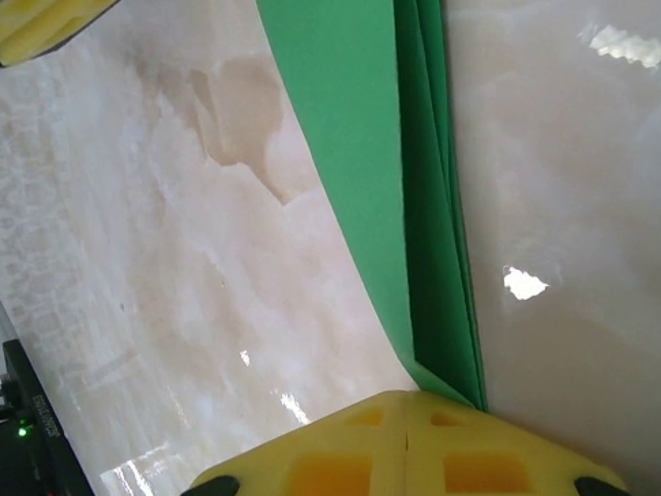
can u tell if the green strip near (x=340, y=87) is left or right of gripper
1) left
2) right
1
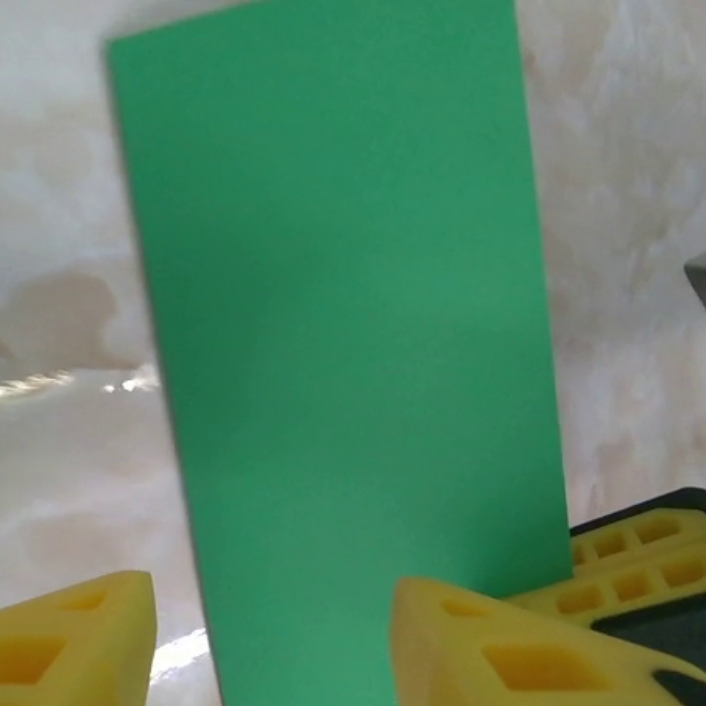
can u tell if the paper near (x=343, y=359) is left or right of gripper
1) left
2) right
2
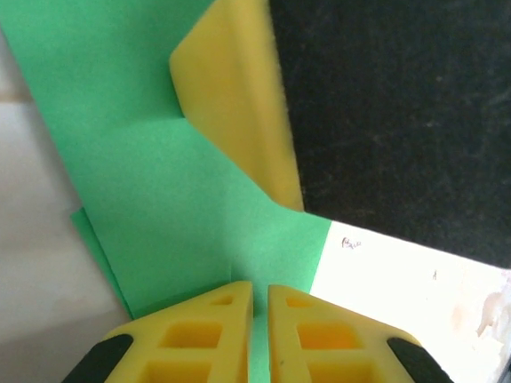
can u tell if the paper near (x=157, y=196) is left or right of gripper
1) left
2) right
1
